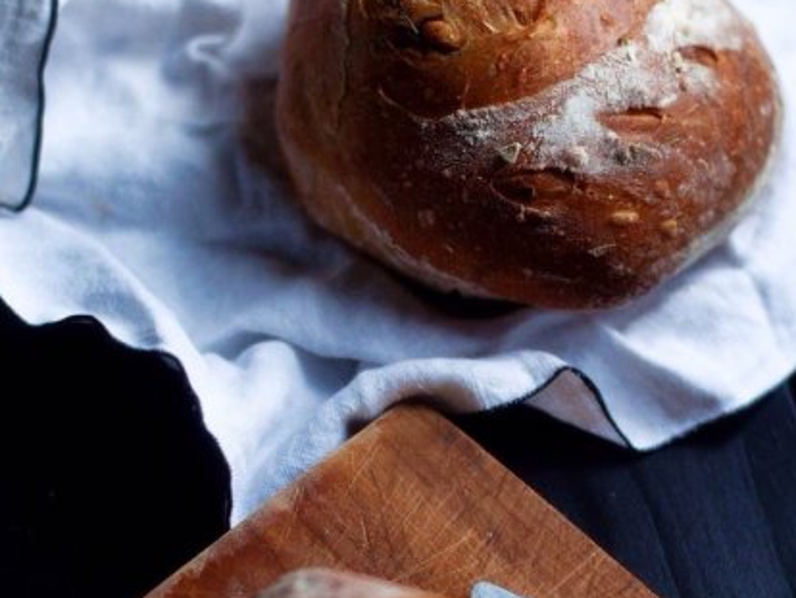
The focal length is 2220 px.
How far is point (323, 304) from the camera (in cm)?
88.0
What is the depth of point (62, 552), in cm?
81.1
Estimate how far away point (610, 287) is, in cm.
86.1
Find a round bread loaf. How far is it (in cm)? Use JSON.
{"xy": [516, 91], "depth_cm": 84.0}
